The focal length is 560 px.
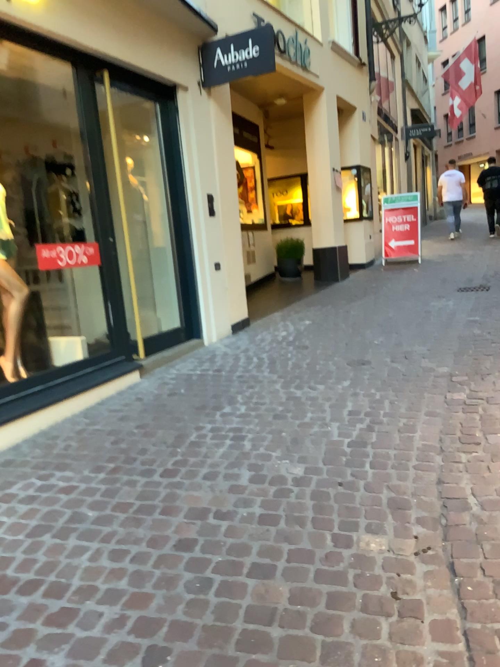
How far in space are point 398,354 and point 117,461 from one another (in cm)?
239

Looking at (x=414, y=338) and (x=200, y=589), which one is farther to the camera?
(x=414, y=338)

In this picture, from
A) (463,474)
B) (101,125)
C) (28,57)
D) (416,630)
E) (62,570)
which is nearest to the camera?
(416,630)

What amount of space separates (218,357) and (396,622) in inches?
122

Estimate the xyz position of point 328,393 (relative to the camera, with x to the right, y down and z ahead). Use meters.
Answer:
(0.51, 0.44, 3.60)

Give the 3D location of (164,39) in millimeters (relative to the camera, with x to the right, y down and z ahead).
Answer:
(-702, -2375, 4594)

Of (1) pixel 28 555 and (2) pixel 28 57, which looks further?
(2) pixel 28 57

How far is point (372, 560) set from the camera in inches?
76.3

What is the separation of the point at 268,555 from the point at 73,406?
6.55ft

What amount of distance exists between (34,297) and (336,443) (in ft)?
7.90

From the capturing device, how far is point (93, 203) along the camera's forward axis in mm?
4145

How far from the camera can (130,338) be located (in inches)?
167

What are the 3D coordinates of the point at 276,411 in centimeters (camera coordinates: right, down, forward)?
(16, 52, 336)

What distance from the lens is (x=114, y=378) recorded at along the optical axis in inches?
154

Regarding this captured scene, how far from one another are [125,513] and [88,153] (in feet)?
9.16

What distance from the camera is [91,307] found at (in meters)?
4.28

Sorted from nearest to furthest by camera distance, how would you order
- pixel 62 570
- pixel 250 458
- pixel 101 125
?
pixel 62 570 → pixel 250 458 → pixel 101 125

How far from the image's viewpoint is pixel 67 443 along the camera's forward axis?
3162 mm

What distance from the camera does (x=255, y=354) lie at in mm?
4562

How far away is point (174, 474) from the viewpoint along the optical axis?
106 inches

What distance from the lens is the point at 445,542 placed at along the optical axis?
201 cm

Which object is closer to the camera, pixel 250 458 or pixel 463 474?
pixel 463 474

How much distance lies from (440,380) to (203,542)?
2155mm
